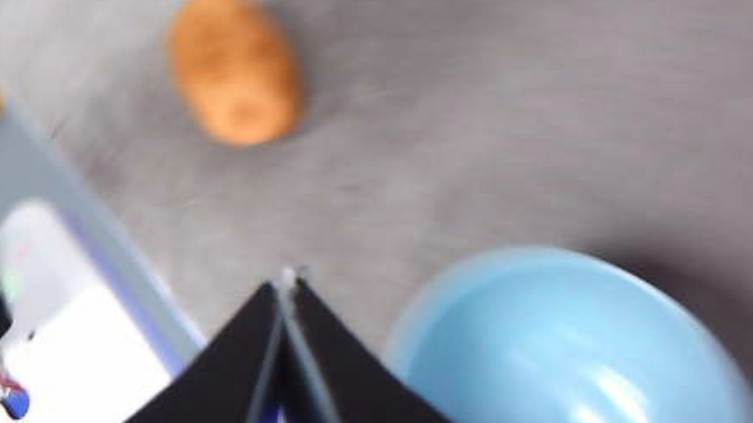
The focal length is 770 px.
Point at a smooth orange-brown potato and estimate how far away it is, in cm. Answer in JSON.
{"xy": [235, 67], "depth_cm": 38.5}
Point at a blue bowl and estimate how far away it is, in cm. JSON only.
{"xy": [548, 350], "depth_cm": 31.3}
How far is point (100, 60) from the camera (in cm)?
51.7
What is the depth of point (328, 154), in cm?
40.9
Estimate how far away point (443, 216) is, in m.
0.368
